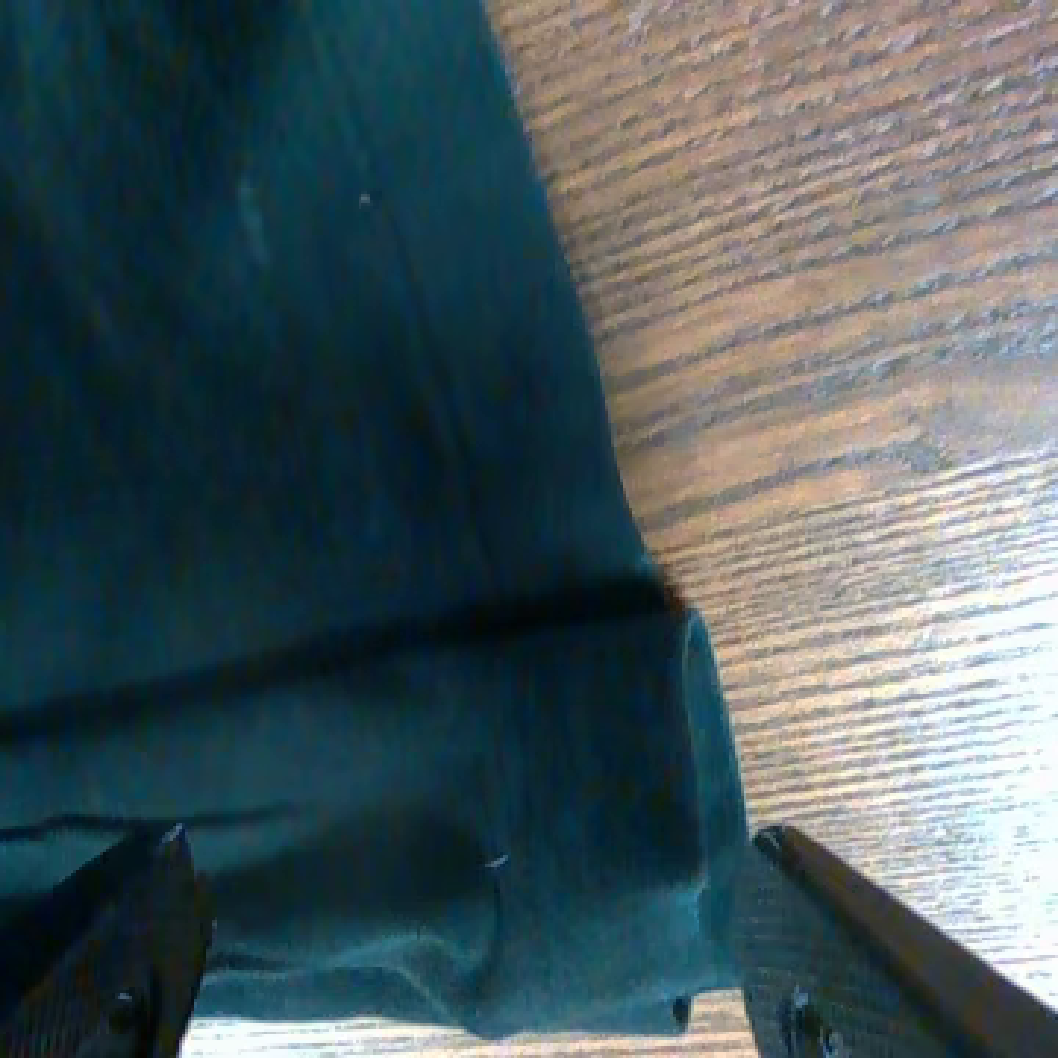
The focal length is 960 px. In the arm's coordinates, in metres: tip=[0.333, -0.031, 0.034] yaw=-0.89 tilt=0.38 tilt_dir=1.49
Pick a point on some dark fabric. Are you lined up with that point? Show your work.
Dark fabric: at (80, 512)
Where the gripper would land: (534, 755)
Offset right in the image ≈ -0.074 m
Offset up in the image ≈ 0.026 m
Image right, in the arm's axes = (cos(yaw), sin(yaw)) = (cos(-0.89), sin(-0.89)) = (0.629, -0.777)
Image up, in the arm's axes = (-sin(yaw), cos(yaw)) = (0.777, 0.629)
Move = offset right × image right + offset up × image up = -0.074 × (0.629, -0.777) + 0.026 × (0.777, 0.629) = (-0.026, 0.074) m
Goal = tip + move = (0.333, -0.031) + (-0.026, 0.074) = (0.307, 0.043) m
Distance to move = √((-0.026)² + 0.074²) = 0.078 m
Lined up (within 0.02 m)? 0.078 ≥ 0.02, so no
